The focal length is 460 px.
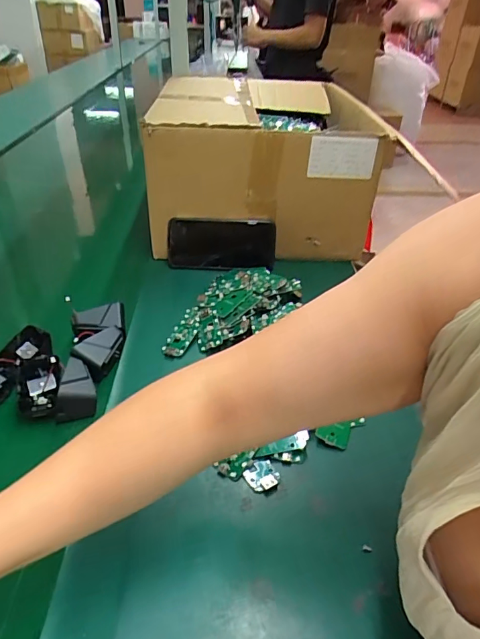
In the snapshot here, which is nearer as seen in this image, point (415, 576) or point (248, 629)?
point (415, 576)

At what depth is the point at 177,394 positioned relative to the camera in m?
0.319

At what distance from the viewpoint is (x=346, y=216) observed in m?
0.756

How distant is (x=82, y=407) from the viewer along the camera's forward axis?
48.2cm

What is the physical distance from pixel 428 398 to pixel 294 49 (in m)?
2.182

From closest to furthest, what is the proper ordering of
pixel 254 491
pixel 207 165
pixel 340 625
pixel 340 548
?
pixel 340 625
pixel 340 548
pixel 254 491
pixel 207 165

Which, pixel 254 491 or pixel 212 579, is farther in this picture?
pixel 254 491

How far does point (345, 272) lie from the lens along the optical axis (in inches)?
31.12

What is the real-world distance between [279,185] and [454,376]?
0.518 metres

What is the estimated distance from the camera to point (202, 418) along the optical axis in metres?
0.317

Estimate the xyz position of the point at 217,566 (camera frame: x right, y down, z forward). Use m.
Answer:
(-0.018, 0.196, 0.362)

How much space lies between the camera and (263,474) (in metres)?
0.430

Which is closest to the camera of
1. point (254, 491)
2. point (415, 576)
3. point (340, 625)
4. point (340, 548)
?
point (415, 576)

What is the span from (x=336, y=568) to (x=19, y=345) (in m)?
0.428

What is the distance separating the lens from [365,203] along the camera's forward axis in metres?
0.746

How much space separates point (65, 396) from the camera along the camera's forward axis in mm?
468

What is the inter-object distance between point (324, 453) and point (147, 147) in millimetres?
483

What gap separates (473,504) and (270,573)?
0.199m

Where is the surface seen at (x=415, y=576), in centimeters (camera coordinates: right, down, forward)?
(9.8, 14.4, 25.5)

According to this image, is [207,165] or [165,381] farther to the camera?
[207,165]

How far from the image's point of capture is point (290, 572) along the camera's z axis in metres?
0.360

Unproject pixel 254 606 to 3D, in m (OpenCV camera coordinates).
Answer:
(0.011, 0.213, 0.338)

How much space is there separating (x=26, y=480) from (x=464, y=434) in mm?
267
